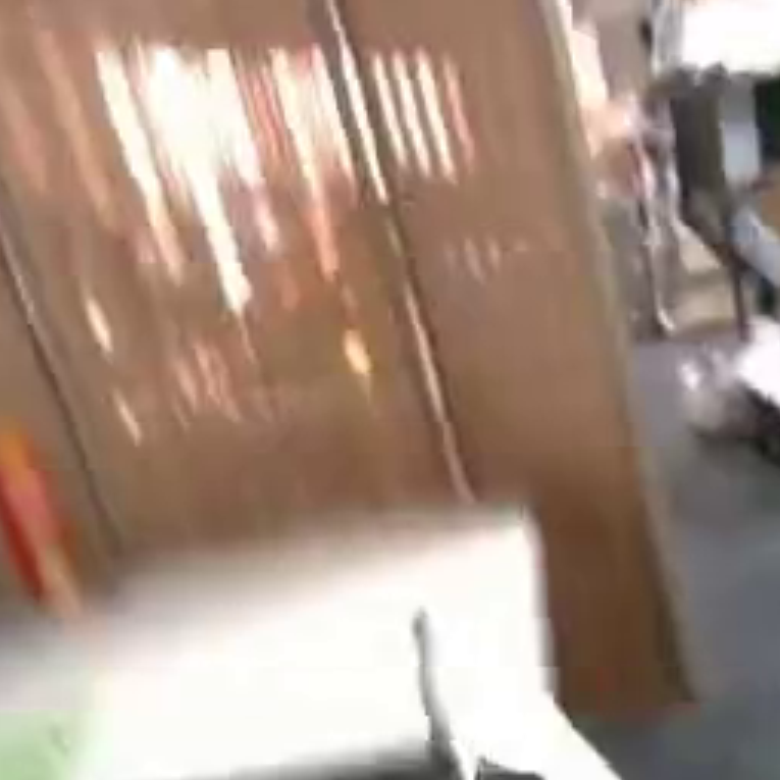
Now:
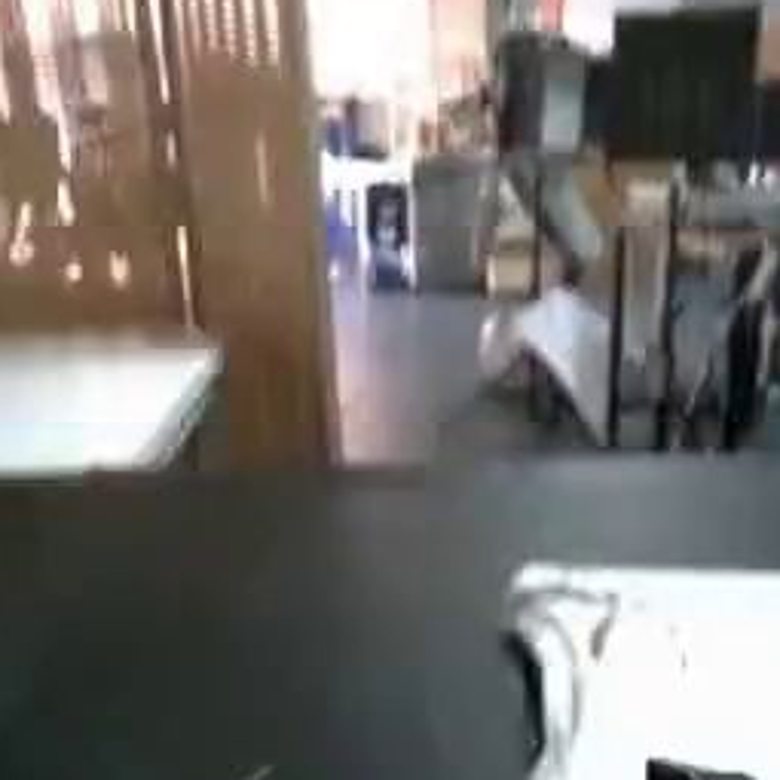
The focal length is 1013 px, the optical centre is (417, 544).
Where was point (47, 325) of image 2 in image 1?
[319, 516]
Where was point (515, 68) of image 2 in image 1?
[680, 112]
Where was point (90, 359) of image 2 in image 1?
[388, 555]
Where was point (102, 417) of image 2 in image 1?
[456, 633]
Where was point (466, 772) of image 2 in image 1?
out of view
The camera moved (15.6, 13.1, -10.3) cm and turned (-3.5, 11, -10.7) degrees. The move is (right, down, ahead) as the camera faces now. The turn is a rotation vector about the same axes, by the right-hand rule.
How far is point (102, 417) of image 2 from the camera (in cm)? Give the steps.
Same point in image 1: (456, 633)
Lens distortion: small
Corrected for the turn = (456, 633) rotated by (3.5, -11, 10.7) degrees = (250, 559)
Disparity in x = 250 - 102 = 148 px
Pixels from centre = 250 - 417 = -167 px
Depth = (focal length * move right - pixels from centre * move ahead) / disparity = (1013 * 15.6 - (-167) * (-10.3)) / 148 = (15802.8 - 1720.1) / 148 = 14082.7 / 148 = 95.2 cm
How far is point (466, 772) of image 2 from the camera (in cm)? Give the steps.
Same point in image 1: out of view, so can't triangulate
Depth by eye ~ 39.9 cm
